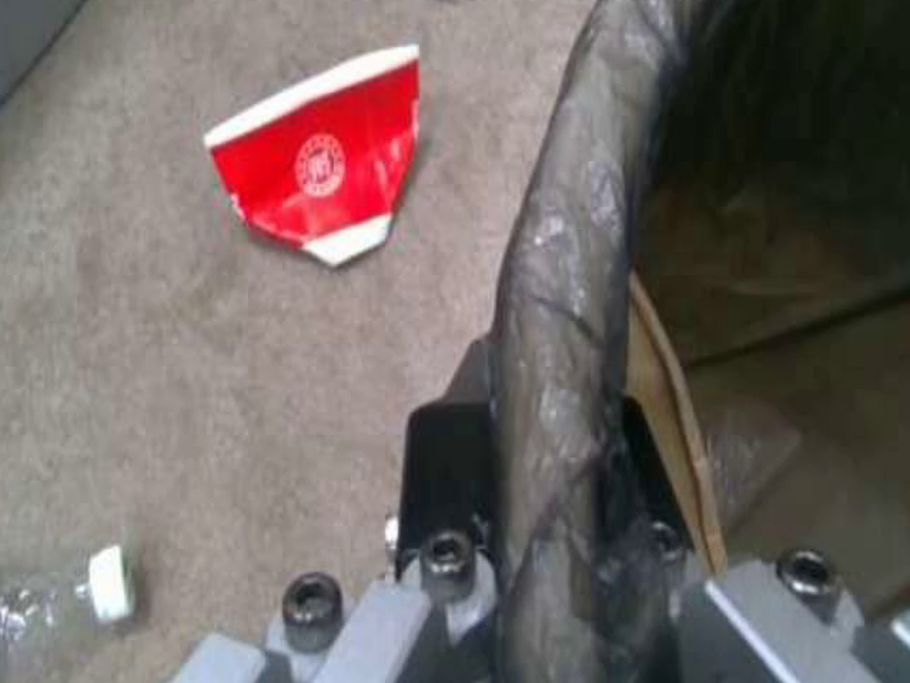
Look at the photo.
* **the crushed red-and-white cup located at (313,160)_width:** 0.144 m
